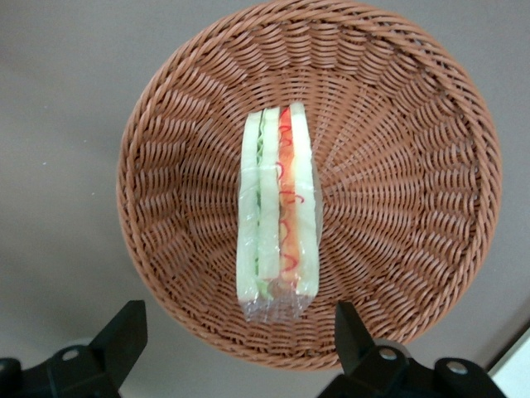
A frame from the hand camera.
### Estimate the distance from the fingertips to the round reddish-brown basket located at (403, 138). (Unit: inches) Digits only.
7.8

